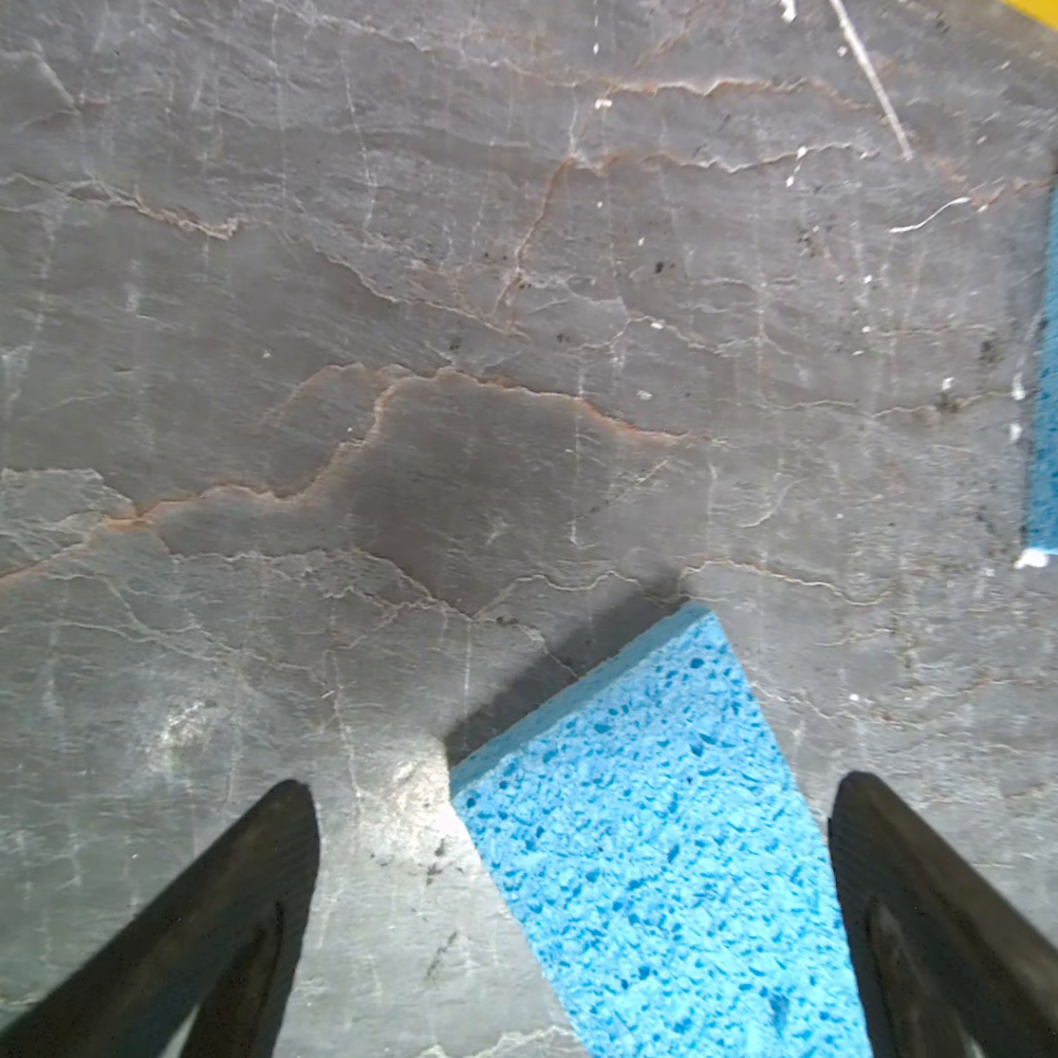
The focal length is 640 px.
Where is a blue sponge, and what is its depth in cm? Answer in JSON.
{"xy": [631, 805], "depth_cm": 15.5}
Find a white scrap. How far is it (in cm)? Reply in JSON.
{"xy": [789, 6], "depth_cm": 19.3}
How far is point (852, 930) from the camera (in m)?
0.09
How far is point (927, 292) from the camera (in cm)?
20.3
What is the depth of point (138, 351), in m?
0.15
